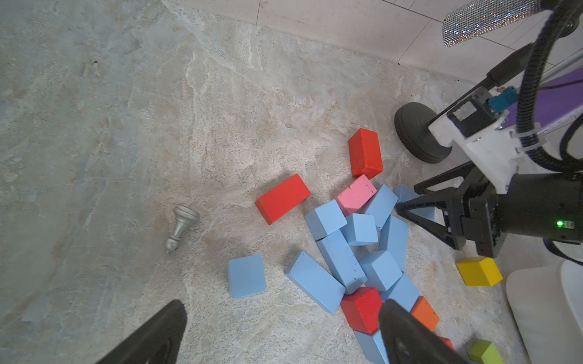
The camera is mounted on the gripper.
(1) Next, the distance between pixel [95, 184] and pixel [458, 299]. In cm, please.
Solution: 42.6
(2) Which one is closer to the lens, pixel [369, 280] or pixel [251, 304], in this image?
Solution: pixel [251, 304]
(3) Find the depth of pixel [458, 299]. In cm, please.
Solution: 26.2
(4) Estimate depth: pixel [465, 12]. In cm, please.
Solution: 25.3
